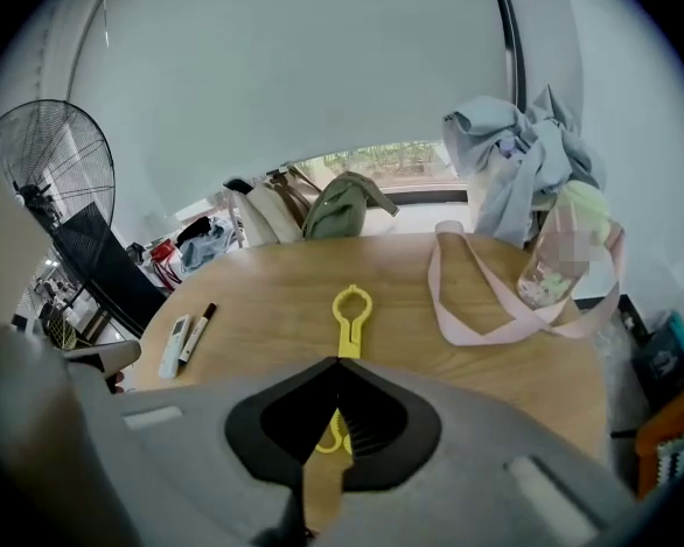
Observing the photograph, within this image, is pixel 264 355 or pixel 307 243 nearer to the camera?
pixel 264 355

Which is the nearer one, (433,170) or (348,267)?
(348,267)

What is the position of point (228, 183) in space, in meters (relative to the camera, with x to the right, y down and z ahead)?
(-0.271, -0.214, 0.346)

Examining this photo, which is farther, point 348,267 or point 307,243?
point 307,243

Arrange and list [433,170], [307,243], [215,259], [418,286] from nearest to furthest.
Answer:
[418,286], [307,243], [215,259], [433,170]

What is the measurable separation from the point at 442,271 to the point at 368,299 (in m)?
0.148

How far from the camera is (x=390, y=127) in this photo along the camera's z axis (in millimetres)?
456

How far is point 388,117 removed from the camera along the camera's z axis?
43.3 centimetres

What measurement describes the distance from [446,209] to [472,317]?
1.679ft

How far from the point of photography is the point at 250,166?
58.7 centimetres

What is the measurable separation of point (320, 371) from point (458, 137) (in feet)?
1.704

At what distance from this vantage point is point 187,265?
66.9 centimetres

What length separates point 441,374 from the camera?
17.6 centimetres

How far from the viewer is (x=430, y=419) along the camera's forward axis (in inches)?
1.88

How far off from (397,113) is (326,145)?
257 mm

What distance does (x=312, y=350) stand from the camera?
0.777 ft

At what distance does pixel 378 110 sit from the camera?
0.421 meters

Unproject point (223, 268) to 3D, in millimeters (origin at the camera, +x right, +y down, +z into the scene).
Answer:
(-364, -14, 478)

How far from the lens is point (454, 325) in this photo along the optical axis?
211 mm

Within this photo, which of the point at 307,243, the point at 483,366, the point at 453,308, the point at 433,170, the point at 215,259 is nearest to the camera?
the point at 483,366

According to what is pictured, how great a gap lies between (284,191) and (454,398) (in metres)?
0.537

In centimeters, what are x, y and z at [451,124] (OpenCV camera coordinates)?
(26.6, -36.0, 30.4)

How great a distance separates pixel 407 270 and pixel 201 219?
2.836 ft
